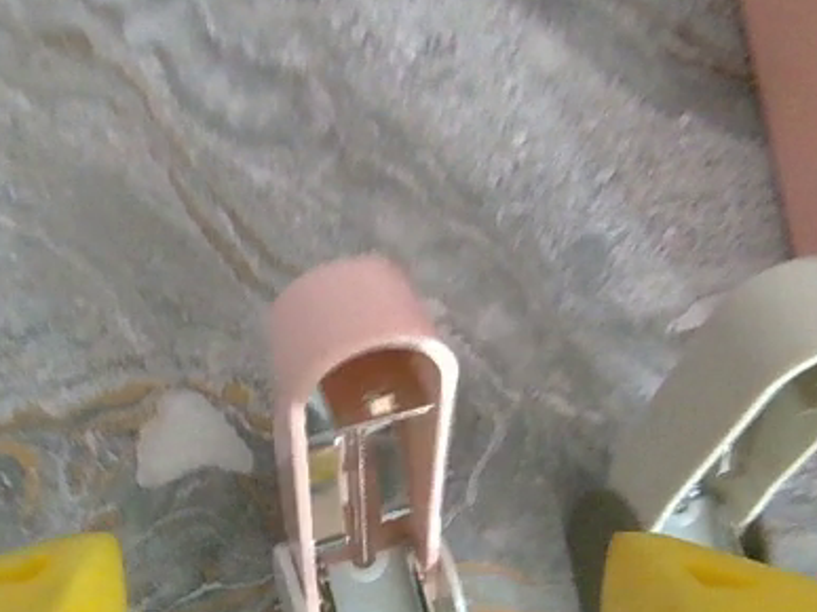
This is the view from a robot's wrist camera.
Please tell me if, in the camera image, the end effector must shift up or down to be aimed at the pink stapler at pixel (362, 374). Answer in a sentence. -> Camera frame says up.
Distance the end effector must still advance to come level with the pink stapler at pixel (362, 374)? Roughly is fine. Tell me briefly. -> Approx. 2 cm.
